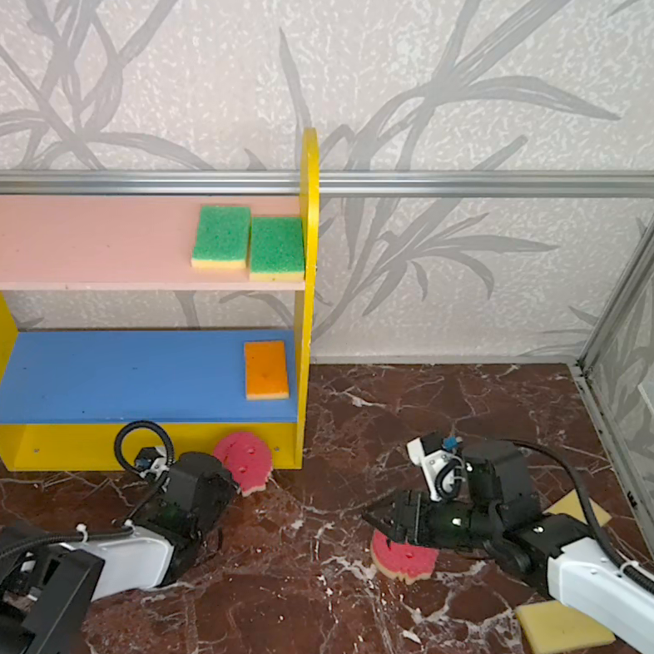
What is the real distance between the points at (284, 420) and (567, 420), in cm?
56.9
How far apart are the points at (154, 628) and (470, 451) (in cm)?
52.0
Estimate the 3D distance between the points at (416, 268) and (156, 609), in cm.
74.1
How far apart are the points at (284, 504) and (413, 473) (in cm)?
23.4
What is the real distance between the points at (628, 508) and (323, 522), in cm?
52.0
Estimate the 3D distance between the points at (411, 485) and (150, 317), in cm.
59.2
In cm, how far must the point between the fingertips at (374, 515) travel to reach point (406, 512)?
9.1
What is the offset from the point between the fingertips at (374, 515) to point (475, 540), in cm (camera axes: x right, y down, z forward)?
9.7, 0.8, -12.9
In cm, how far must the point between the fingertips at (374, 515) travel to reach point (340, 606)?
16.8
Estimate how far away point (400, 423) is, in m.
1.153
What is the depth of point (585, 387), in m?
1.234
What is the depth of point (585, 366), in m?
1.261
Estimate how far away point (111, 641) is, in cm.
88.3
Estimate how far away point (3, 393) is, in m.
1.000
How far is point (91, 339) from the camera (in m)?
1.067
